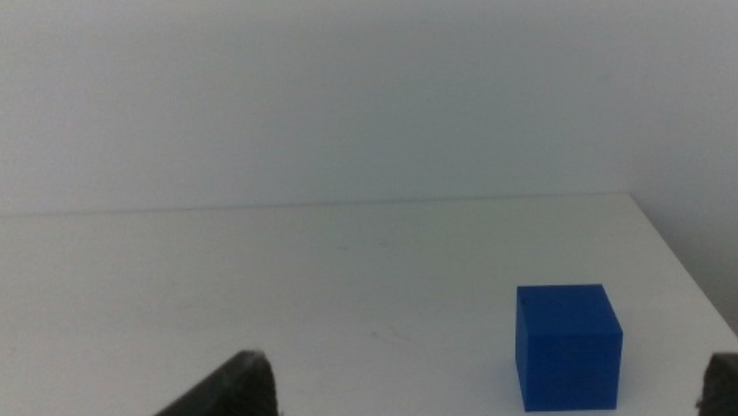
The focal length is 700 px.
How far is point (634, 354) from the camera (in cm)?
43.1
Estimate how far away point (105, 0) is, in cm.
58.5
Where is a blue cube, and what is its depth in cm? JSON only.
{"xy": [569, 332], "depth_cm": 36.2}
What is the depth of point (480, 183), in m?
0.662
